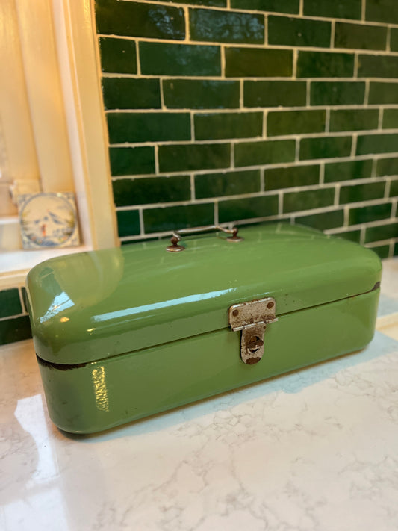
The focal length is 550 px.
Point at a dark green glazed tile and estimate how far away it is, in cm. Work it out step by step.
Position in the image: (148, 127)
Opposite edges: (107, 128), (190, 126)
Span in the image = sqrt((190 - 107)^2 + (128 - 126)^2) = 83 px
Physical span: about 11.8 cm
Depth = focal length * physical span / span in the image = 550 * 11.8 / 83 = 78.2 cm
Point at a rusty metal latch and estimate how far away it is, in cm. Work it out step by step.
Position in the image: (252, 325)
Opposite edges: (248, 364), (255, 300)
Span in the image = sqrt((255 - 248)^2 + (364 - 300)^2) = 64 px
Physical span: about 7.4 cm
Depth = focal length * physical span / span in the image = 550 * 7.4 / 64 = 63.6 cm
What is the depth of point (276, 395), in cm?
65.6
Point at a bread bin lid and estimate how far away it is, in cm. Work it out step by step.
Position in the image: (184, 289)
Opposite edges: (29, 313), (375, 256)
Span in the image = sqrt((375 - 29)^2 + (313 - 256)^2) = 351 px
Physical span: about 40.1 cm
Depth = focal length * physical span / span in the image = 550 * 40.1 / 351 = 62.8 cm
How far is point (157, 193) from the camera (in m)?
0.830
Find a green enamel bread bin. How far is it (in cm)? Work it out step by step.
Position in the image: (194, 319)
Opposite edges: (36, 352), (379, 277)
Span in the image = sqrt((379 - 36)^2 + (352 - 277)^2) = 351 px
Physical span: about 39.7 cm
Depth = focal length * physical span / span in the image = 550 * 39.7 / 351 = 62.2 cm
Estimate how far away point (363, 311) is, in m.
0.709
